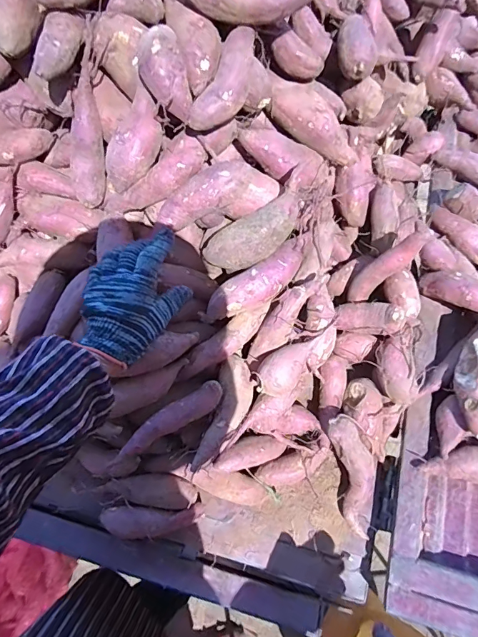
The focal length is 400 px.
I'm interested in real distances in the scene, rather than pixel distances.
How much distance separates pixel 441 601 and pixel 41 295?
0.647 meters

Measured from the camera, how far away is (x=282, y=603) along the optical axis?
53.4 centimetres

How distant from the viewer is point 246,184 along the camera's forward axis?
1.704 ft

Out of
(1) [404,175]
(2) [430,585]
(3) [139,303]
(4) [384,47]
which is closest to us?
(3) [139,303]

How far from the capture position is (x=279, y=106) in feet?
1.806

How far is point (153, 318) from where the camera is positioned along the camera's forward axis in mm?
432

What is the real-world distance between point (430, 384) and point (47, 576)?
102.6 cm

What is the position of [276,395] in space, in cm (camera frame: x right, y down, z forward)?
(4.9, 10.0, 52.0)

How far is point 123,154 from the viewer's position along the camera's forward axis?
19.37 inches

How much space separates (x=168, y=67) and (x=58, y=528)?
629 millimetres

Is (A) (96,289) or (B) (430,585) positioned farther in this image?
(B) (430,585)

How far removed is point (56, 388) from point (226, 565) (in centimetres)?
36.2

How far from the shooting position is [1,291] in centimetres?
60.2

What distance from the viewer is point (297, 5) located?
1.562 ft

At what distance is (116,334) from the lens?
1.347 feet

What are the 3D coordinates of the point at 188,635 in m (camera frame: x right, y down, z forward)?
(-0.126, 0.797, 1.010)

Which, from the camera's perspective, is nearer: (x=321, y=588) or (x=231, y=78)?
(x=231, y=78)

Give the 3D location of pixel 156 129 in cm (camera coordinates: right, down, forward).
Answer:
(-10.4, -23.8, 50.7)

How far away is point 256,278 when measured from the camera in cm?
52.4

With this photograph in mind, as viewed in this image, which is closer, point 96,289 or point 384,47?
point 96,289

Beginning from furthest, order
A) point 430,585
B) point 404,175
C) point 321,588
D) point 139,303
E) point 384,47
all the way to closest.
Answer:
point 404,175, point 384,47, point 321,588, point 430,585, point 139,303

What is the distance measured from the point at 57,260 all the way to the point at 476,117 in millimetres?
752

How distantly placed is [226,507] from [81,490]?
0.668 ft
